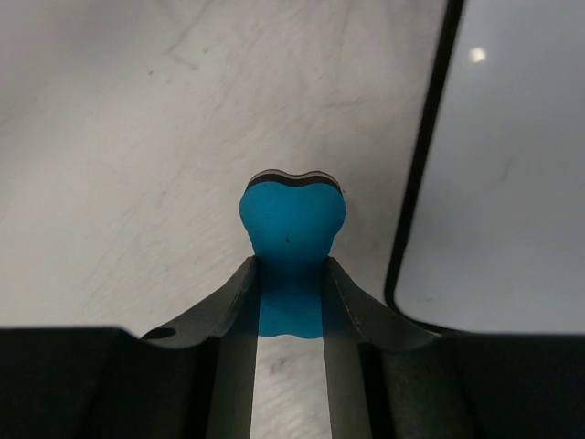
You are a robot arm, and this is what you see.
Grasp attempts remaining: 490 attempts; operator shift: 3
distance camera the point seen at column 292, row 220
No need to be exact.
The point seen at column 292, row 220 sits about 134mm away.
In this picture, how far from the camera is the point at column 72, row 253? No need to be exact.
Approximately 245mm.
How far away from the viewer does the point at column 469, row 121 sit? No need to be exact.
About 124mm.
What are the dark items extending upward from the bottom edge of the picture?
The fingers of a gripper
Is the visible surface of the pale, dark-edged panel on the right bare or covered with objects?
Bare
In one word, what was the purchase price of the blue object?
Unknown
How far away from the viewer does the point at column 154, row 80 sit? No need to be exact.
The camera is 251mm from the point at column 154, row 80.
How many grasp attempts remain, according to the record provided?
490 attempts
